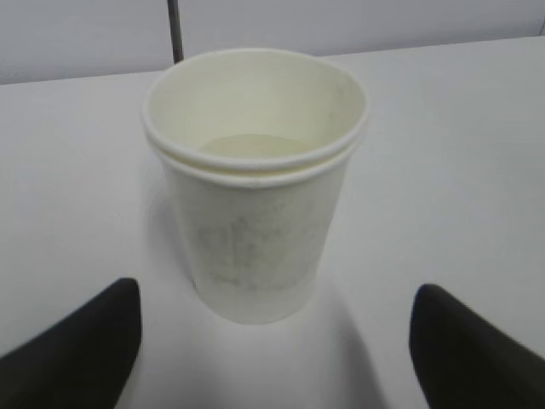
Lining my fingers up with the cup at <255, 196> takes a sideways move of 0.7 cm to the left.
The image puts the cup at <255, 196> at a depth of 10.6 cm.
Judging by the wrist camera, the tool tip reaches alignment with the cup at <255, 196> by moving up.
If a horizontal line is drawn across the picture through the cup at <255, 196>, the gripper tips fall below it.
